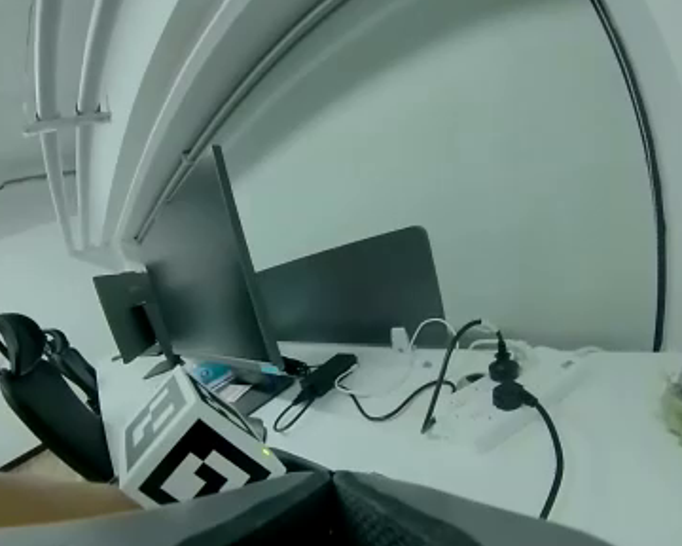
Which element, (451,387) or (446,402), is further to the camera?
(451,387)

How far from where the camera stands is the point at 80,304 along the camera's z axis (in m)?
2.682

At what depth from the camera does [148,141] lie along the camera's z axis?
4.625ft

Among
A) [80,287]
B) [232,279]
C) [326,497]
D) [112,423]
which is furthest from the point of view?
[80,287]

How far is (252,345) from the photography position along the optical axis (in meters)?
0.393

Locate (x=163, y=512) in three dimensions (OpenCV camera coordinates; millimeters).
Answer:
(-51, 64, 54)

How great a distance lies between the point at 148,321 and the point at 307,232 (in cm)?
74.9

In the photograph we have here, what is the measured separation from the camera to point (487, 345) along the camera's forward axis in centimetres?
51.7

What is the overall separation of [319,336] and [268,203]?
0.682 m

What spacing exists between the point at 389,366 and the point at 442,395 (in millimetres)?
153

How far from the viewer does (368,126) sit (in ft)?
2.676

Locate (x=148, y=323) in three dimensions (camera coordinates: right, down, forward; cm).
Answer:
(-79.6, 17.8, 103.8)

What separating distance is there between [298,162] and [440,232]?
0.570m

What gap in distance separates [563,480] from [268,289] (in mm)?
798

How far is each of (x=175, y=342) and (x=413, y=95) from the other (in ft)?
2.944

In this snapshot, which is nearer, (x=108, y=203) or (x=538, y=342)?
(x=538, y=342)

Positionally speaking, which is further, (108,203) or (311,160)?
(108,203)

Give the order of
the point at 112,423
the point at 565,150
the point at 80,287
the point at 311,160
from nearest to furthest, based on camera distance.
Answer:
the point at 565,150
the point at 112,423
the point at 311,160
the point at 80,287

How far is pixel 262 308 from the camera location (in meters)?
0.375

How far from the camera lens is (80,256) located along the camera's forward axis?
9.214 feet

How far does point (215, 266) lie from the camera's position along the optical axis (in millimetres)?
415

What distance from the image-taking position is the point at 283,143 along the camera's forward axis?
3.445 feet

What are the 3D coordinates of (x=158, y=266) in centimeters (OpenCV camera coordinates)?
(-43.7, -3.1, 62.8)
